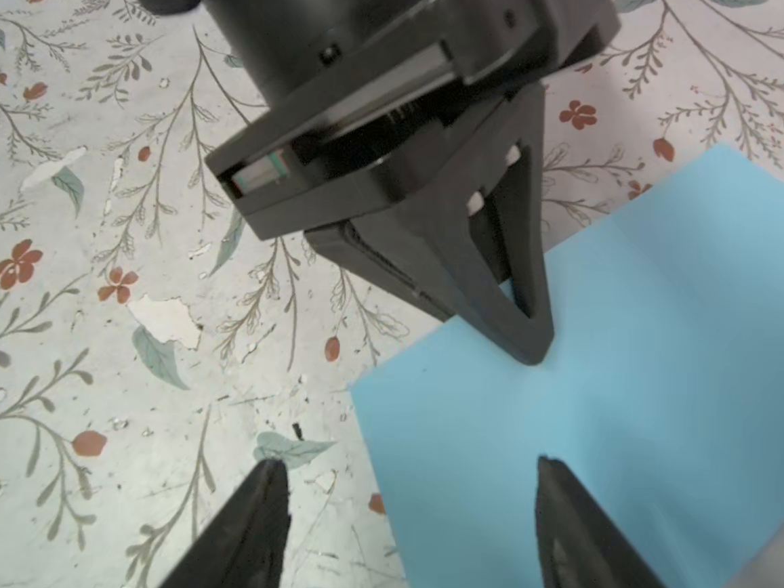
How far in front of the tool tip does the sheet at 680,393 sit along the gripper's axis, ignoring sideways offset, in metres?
Still 0.049 m.
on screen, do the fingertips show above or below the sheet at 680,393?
In the shot, the fingertips are below the sheet at 680,393.
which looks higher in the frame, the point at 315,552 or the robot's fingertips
The robot's fingertips are higher in the frame.
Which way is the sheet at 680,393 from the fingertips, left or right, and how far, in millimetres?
Just about 90 mm right.
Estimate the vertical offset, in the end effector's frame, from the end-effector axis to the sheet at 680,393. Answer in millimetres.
Move 27 mm down.
